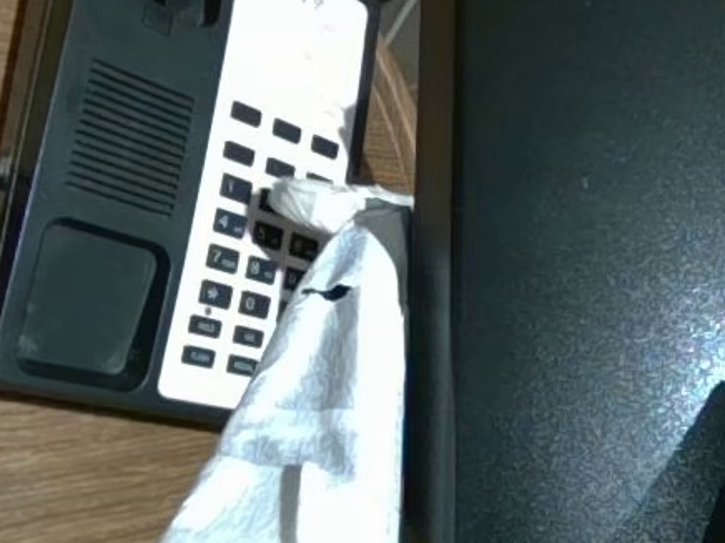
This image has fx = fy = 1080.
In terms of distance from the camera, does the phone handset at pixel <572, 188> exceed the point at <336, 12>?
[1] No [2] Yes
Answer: 1
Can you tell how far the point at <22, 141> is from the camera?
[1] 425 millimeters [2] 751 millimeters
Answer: 1
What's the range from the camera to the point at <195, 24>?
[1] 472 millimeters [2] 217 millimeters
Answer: 1
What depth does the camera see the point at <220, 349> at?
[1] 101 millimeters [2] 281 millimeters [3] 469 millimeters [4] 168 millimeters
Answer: 3
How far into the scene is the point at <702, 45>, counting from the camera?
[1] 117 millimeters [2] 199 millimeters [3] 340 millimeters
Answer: 1
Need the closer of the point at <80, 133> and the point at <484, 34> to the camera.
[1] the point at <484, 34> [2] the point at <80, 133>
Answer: 1
